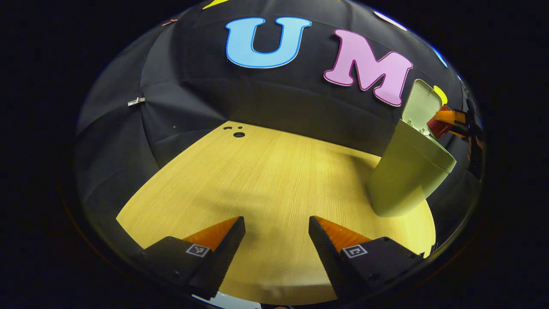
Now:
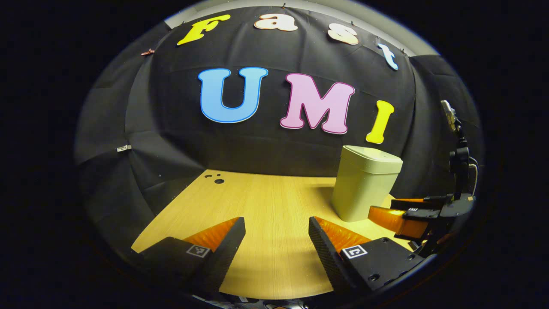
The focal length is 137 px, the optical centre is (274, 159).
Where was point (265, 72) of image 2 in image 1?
[308, 23]
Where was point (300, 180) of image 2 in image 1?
[335, 149]
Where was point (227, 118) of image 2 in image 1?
[258, 63]
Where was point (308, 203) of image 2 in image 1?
[340, 179]
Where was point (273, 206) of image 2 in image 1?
[298, 175]
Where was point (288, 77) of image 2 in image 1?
[337, 31]
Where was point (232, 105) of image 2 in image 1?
[265, 50]
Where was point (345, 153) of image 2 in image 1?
[403, 129]
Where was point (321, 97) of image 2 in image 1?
[377, 59]
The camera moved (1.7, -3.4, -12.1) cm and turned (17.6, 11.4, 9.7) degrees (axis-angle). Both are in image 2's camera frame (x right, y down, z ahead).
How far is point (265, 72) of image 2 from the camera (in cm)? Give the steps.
Match in image 1: (308, 23)
Lens distortion: too large to triangulate
Depth by eye: about 51.0 cm
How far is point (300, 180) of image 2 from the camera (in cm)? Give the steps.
Match in image 1: (335, 149)
Lens distortion: small
Corrected for the turn = (335, 149) rotated by (-17.6, -11.4, -9.7) degrees = (306, 183)
Parallax in x = 306 - 300 = 6 px, too small to triangulate
Depth by eye: about 76.5 cm
